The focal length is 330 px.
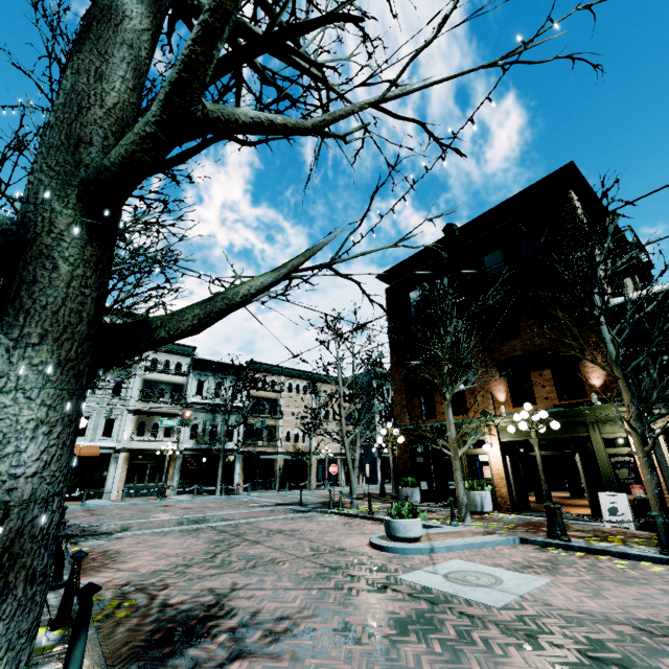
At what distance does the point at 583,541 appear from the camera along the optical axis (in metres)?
8.73

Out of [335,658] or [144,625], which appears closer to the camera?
[335,658]

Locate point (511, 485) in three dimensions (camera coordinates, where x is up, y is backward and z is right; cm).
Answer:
(-645, -1428, 756)

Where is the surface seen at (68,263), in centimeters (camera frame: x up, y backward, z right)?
(24, -112, -89)

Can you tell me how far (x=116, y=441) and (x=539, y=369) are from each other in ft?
91.0

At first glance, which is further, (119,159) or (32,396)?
(119,159)

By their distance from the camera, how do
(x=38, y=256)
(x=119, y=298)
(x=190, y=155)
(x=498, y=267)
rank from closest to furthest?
1. (x=38, y=256)
2. (x=190, y=155)
3. (x=119, y=298)
4. (x=498, y=267)

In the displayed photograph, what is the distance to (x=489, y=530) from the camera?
10438 mm

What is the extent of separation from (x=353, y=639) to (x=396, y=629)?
2.08ft

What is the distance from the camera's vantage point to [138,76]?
1490 millimetres

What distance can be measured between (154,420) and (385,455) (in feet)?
83.2

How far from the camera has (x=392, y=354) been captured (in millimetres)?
20594

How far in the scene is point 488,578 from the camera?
6402 millimetres

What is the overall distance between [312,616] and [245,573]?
2696 mm

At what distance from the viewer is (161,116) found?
1109mm

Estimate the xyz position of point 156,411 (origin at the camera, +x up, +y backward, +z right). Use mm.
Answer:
(-6241, -27172, -14478)

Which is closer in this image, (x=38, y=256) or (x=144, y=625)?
(x=38, y=256)

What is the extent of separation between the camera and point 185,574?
6.94 metres

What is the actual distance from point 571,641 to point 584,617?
0.95 m

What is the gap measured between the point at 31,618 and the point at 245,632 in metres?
4.76

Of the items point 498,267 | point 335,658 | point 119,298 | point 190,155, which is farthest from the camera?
point 498,267

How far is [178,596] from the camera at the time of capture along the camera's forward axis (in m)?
5.75

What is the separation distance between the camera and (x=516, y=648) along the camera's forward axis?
3984 millimetres
